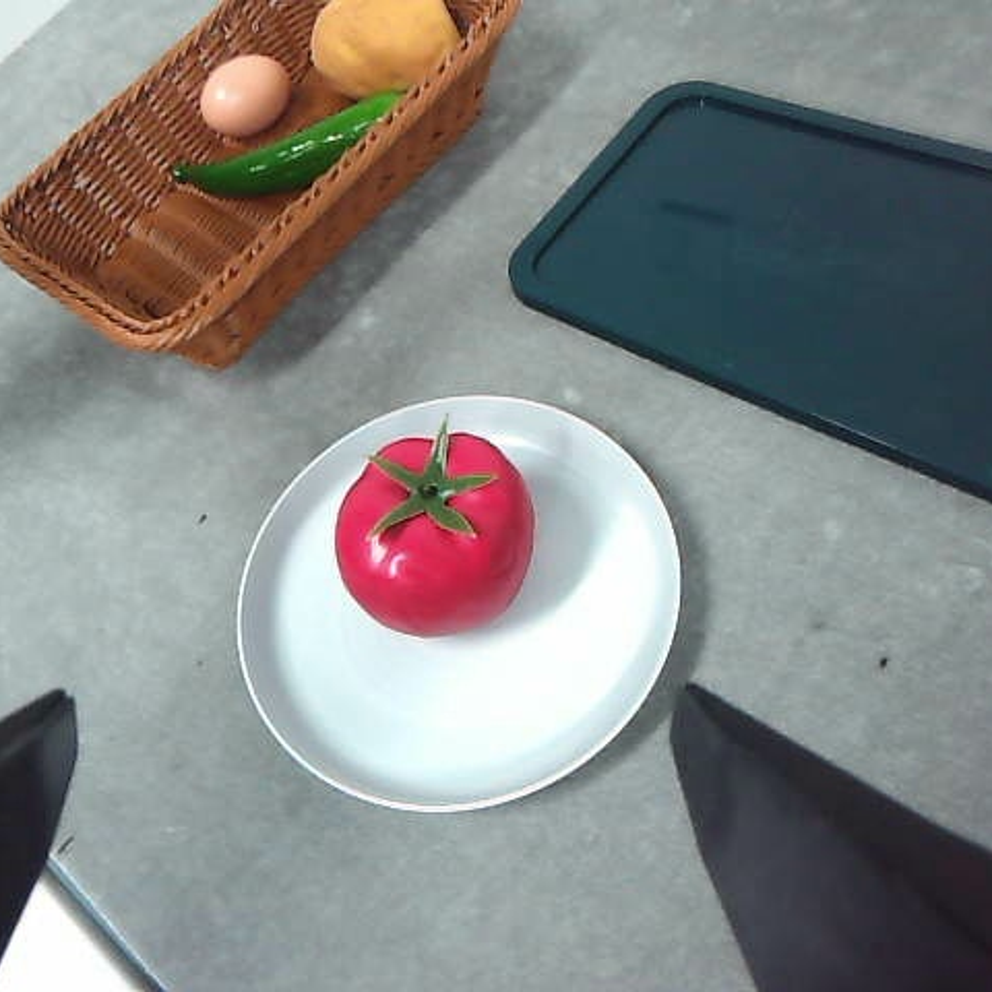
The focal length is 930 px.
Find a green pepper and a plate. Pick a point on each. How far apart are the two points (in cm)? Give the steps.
Green pepper: pixel (294, 147), depth ≈ 52.7 cm
Plate: pixel (523, 701), depth ≈ 36.4 cm
Difference across the image ≈ 29.5 cm
Depth difference = 52.7 - 36.4 = 16.3 cm
Total distance = √(difference across the image² + depth difference²) = √(29.5² + 16.3²) = 33.7 cm
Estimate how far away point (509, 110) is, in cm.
54.7
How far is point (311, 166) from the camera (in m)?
0.529
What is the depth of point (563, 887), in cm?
32.9
